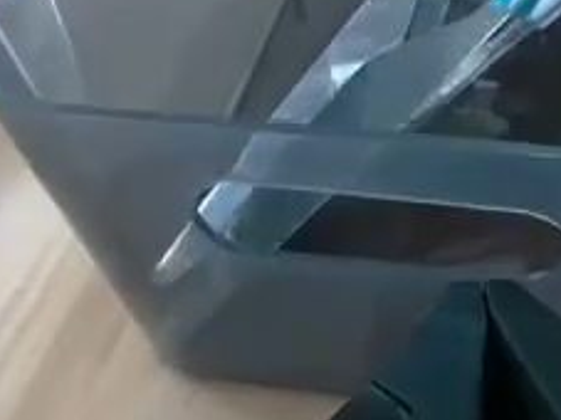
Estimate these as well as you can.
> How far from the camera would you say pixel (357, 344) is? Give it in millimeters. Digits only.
159
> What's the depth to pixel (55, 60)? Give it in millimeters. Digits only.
164
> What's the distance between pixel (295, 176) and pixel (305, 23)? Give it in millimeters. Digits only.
158
